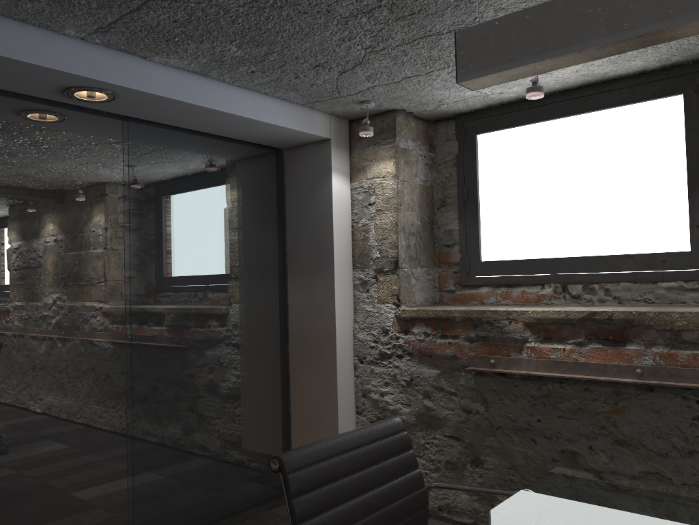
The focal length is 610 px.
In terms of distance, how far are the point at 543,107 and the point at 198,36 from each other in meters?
1.78

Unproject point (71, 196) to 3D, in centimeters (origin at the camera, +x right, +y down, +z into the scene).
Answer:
(-121, -29, 263)

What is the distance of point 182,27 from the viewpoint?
2.19 meters

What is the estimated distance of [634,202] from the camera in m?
2.86

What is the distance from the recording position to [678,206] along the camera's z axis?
274cm

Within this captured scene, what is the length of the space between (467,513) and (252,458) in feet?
3.85

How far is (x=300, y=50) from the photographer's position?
2433 mm

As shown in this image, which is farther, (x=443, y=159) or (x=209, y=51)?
(x=443, y=159)

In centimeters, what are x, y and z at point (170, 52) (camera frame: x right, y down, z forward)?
(-71, -84, 242)

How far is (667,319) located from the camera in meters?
2.38

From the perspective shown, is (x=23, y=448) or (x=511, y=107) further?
(x=511, y=107)

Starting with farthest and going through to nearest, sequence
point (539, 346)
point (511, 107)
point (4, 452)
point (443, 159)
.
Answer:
1. point (443, 159)
2. point (511, 107)
3. point (539, 346)
4. point (4, 452)

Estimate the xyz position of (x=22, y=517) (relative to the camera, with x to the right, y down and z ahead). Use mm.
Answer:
(-1312, 1022, 2426)

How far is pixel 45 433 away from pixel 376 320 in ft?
5.49

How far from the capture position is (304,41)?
234 centimetres

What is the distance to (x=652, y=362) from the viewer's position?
2.42 metres

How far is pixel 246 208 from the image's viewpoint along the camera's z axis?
3.36 m

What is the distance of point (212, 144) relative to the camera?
320 cm

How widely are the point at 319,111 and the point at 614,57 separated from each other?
4.82 feet

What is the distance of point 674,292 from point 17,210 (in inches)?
112

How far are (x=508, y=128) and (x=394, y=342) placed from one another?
130 cm

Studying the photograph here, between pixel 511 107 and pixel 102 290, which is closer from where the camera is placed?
pixel 102 290

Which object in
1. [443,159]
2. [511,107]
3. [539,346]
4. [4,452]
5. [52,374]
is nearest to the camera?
[4,452]
